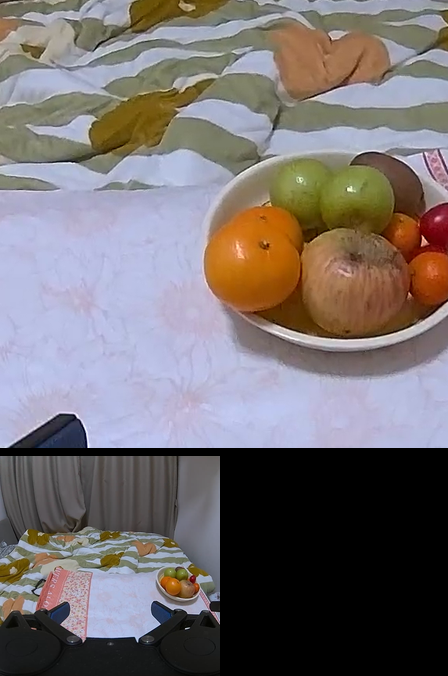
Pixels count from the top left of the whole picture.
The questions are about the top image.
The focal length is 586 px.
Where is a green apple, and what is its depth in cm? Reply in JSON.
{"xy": [359, 198], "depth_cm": 38.9}
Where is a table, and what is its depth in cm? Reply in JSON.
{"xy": [120, 318], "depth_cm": 41.6}
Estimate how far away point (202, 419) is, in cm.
36.3
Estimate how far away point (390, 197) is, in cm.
39.5
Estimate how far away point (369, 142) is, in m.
0.854
